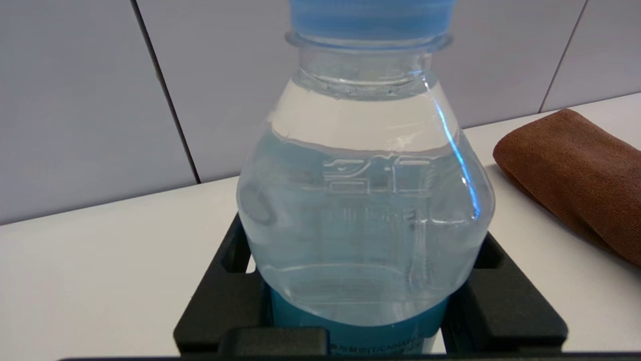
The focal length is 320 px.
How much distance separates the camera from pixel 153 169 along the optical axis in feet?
0.97

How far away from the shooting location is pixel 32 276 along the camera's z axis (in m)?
0.24

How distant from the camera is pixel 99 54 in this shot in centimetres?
23.0

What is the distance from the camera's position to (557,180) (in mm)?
259

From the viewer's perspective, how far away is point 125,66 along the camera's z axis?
24.0cm

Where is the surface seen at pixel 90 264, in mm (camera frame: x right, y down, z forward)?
(-180, 61, 244)

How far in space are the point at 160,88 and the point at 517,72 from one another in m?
0.36

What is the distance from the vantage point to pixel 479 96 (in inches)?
14.09

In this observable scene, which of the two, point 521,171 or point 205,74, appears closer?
point 205,74

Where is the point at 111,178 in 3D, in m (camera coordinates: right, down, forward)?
(-0.193, -0.006, 0.289)

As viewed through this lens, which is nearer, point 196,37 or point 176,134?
point 196,37

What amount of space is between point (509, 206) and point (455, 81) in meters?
0.14

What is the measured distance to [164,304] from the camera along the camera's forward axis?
21.8 centimetres

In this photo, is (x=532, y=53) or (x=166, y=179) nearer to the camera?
(x=166, y=179)

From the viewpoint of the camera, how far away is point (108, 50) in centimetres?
23.0

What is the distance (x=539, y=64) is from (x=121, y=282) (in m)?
0.45

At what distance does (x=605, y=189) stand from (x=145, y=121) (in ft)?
1.20
